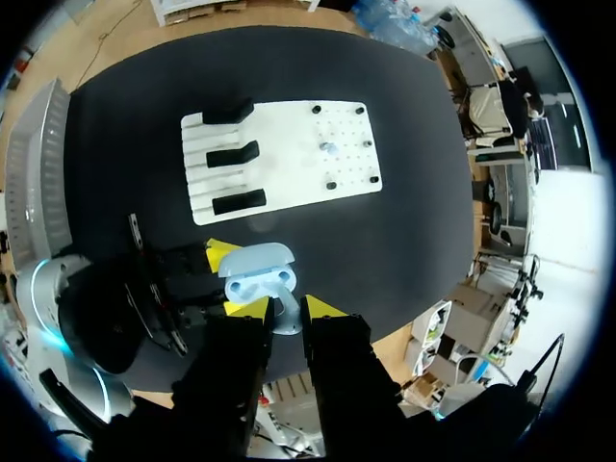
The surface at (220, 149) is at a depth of 24.7 centimetres.
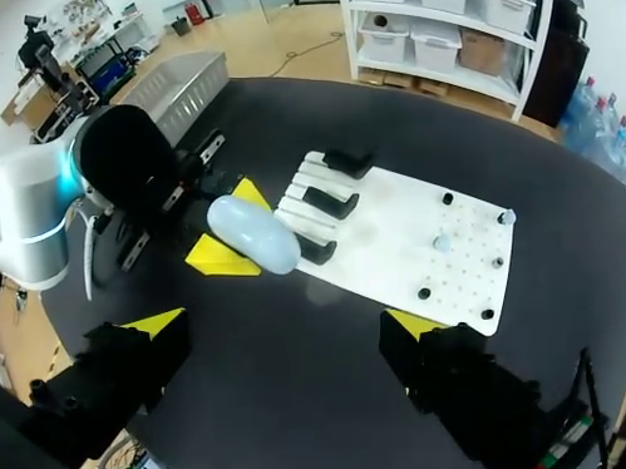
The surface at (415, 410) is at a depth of 21.3 centimetres.
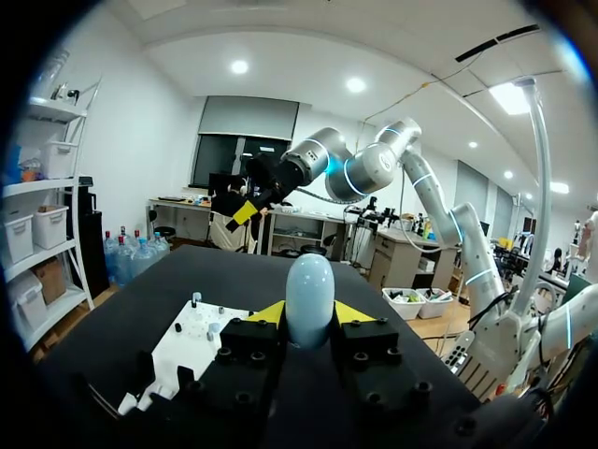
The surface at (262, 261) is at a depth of 66.6 centimetres.
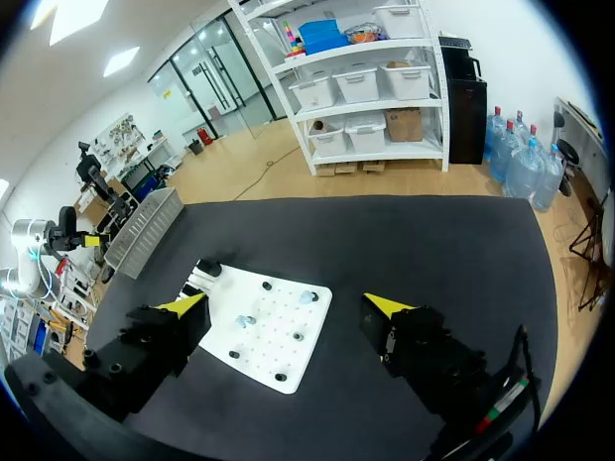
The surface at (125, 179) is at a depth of 250.1 centimetres.
